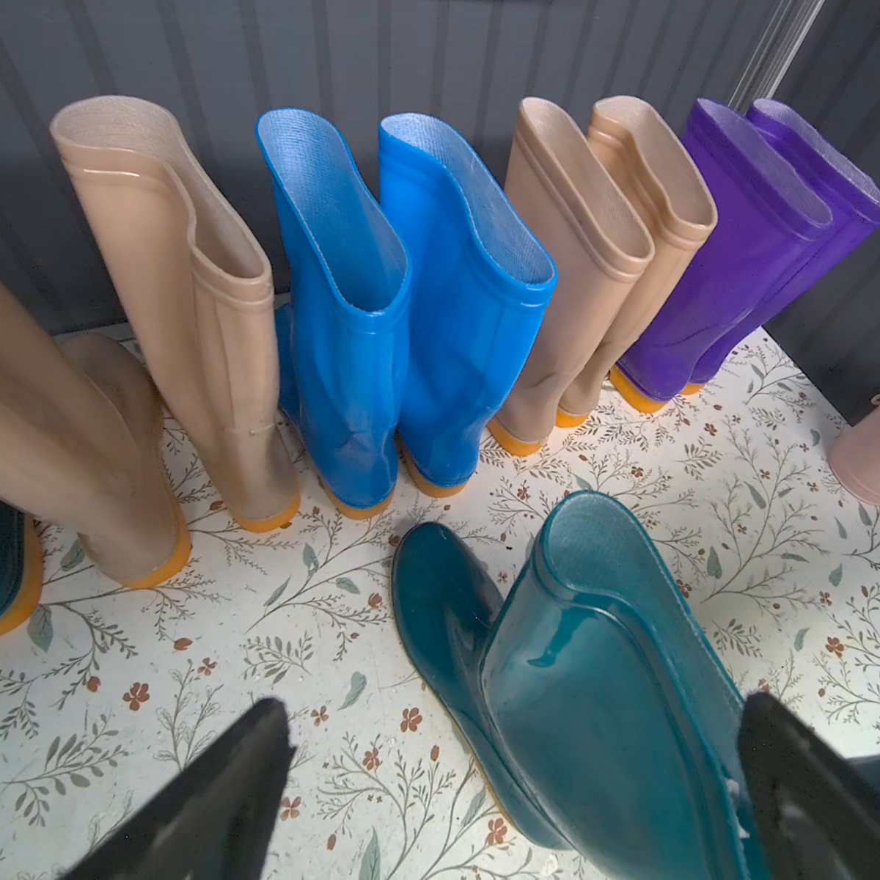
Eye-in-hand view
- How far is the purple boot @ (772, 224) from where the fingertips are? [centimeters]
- Measured from the fingertips, the purple boot @ (772, 224) is 42.0 cm away.
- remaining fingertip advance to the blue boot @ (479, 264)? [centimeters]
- Looking down the gripper's axis, the fingertips are behind the blue boot @ (479, 264) by 22.3 cm.
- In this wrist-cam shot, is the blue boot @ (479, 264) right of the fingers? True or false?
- False
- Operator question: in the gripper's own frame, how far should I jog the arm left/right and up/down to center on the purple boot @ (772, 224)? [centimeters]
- To center the purple boot @ (772, 224) on the tool axis, the gripper moves 20.9 cm to the right and 5.3 cm up.
